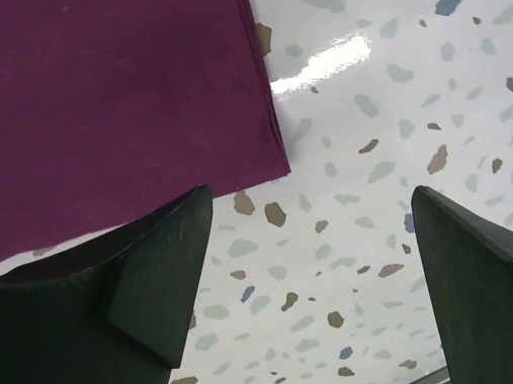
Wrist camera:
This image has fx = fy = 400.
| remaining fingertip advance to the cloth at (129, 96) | 6.9 cm |
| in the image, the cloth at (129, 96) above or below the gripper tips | Above |
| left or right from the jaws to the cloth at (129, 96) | Left |
